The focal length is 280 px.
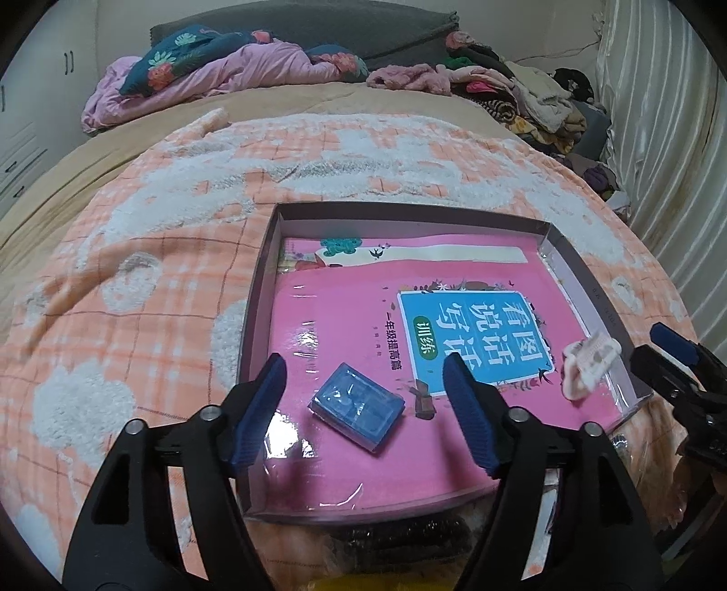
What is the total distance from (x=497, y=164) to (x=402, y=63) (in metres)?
1.516

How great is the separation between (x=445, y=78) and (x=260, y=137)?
1165 millimetres

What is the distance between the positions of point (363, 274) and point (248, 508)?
18.4 cm

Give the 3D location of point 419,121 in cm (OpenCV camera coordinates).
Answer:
(14.0, -41.7, 59.7)

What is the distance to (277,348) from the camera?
6.89 inches

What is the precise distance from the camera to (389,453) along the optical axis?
0.138 meters

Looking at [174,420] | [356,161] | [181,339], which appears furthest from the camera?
[356,161]

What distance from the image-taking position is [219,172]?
1.088ft

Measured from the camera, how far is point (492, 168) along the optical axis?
1.509ft

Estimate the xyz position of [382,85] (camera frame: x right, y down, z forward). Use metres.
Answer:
(0.088, -0.917, 1.015)

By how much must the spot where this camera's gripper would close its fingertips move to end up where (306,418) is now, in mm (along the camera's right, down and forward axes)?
(-33, 39, 17)

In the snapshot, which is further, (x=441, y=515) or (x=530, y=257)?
(x=530, y=257)

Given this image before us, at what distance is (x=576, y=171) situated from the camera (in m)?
1.082

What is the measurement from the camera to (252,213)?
265 mm

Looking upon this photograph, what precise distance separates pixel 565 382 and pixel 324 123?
0.595 meters

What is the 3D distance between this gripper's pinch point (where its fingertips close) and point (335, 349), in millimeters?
52

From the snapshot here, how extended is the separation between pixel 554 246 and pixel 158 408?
1.304 ft

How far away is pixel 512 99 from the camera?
1141 millimetres

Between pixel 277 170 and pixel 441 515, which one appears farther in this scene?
pixel 277 170

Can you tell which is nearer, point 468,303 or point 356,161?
point 468,303

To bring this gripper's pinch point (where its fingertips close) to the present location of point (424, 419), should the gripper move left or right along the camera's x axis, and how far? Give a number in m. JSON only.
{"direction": "right", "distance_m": 0.037}

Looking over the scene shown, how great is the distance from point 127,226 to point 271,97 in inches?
31.51

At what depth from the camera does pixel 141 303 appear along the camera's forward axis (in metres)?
0.184

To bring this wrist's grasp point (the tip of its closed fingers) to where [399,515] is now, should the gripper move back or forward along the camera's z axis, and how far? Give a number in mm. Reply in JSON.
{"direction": "back", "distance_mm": 41}

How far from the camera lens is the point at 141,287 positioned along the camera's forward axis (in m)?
0.192

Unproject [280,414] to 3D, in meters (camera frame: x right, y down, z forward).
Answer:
(-0.048, 0.073, 0.147)

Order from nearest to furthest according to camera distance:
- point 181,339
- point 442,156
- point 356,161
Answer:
point 181,339 < point 356,161 < point 442,156
